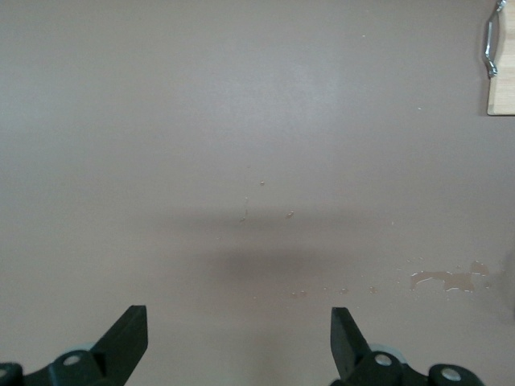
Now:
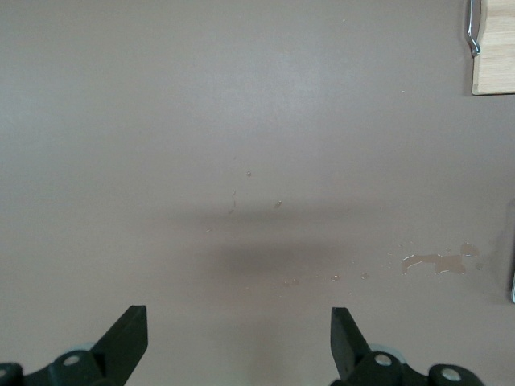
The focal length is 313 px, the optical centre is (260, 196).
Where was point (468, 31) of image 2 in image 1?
[486, 53]
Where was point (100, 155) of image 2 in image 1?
[113, 158]
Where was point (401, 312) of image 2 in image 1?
[408, 328]
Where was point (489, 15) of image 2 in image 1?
[507, 38]
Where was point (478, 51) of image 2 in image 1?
[495, 72]
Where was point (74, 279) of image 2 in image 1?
[80, 281]
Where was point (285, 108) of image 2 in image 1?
[301, 119]
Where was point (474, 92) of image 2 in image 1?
[489, 112]
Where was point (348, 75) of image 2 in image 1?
[366, 90]
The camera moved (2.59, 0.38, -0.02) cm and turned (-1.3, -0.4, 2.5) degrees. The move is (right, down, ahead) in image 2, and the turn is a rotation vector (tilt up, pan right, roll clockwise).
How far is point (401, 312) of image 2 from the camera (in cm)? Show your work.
In image 1: (408, 328)
Lens distortion: small
Without the rotation = (408, 328) rotated by (1.3, 0.4, -2.5) degrees = (415, 314)
Shift in x = 415 - 401 = 14 px
Pixels from centre = 415 - 260 = 155 px
Depth = (focal length * move right - pixels from centre * move ahead) / shift = (313 * 2.59 - 155 * (-0.02)) / 14 = (810.67 - (-3.1)) / 14 = 813.77 / 14 = 58.1 cm
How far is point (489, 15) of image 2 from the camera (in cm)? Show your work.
In image 1: (507, 38)
Lens distortion: small
Without the rotation = (507, 38) rotated by (1.3, 0.4, -2.5) degrees = (506, 17)
Shift in x = 506 - 489 = 17 px
Pixels from centre = 506 - 260 = 246 px
Depth = (focal length * move right - pixels from centre * move ahead) / shift = (313 * 2.59 - 246 * (-0.02)) / 17 = (810.67 - (-4.92)) / 17 = 815.59 / 17 = 48.0 cm
